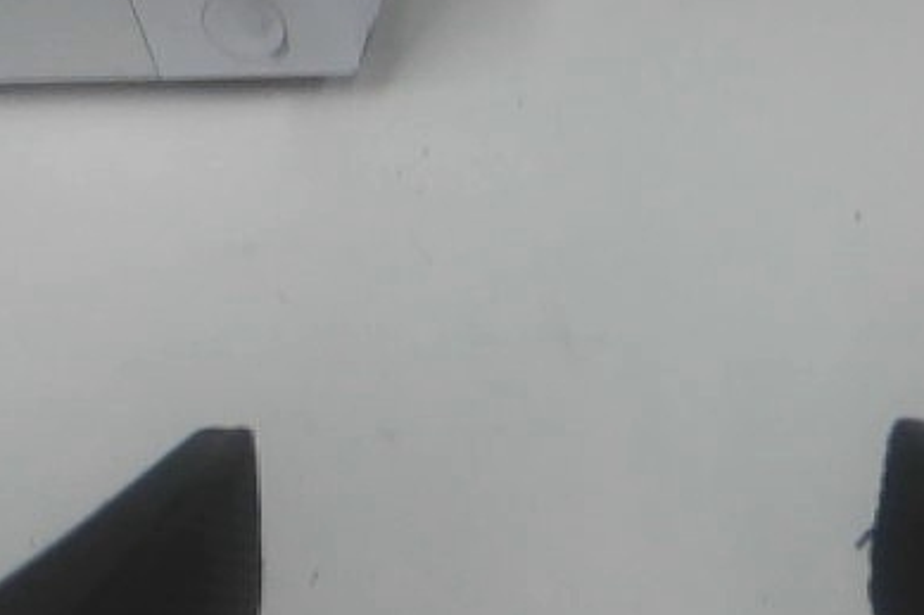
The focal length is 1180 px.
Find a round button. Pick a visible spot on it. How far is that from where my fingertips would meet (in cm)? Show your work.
Where the fingertips would meet: at (566, 510), depth ≈ 12.0 cm
Round button: at (245, 27), depth ≈ 52.0 cm
Ahead = object depth - fingertip depth = 52.0 - 12.0 = 40.0 cm
Right of the fingertips ≈ -13.9 cm
Down from the fingertips ≈ -10.8 cm
Straight-line distance = √(ahead² + right² + down²) = √(40.0² + (-13.9)² + (-10.8)²) = 43.7 cm
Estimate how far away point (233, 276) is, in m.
0.483
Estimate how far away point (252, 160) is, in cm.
52.8
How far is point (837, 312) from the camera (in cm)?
45.3
